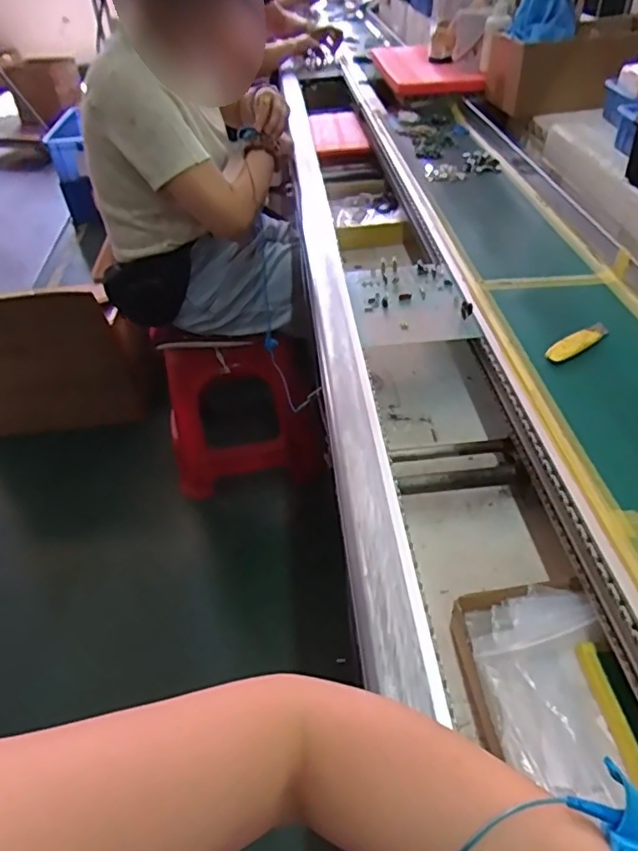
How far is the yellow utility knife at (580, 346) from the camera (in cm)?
65.3
